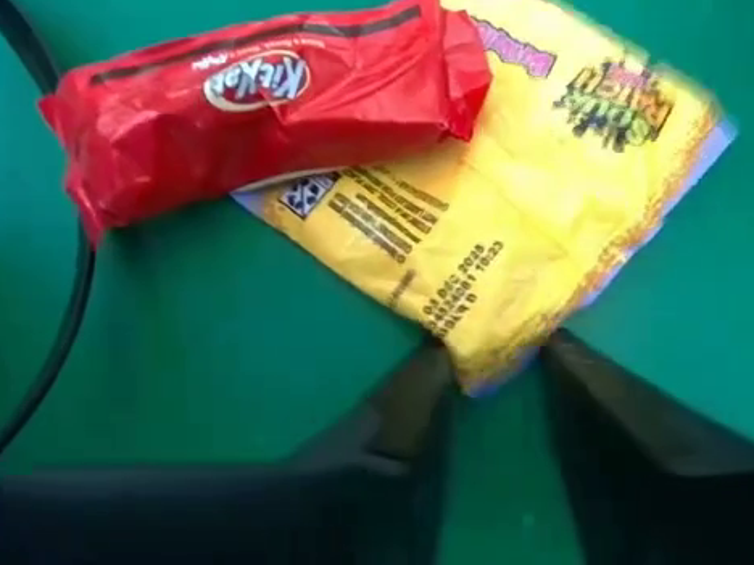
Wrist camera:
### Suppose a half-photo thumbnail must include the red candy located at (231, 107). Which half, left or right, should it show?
Left.

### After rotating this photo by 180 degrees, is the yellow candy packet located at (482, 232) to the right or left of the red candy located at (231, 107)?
Left.

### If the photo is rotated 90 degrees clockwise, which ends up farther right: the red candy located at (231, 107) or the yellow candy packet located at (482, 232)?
The red candy.

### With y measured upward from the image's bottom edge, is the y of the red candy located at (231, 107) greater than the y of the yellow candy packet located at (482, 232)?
Yes.

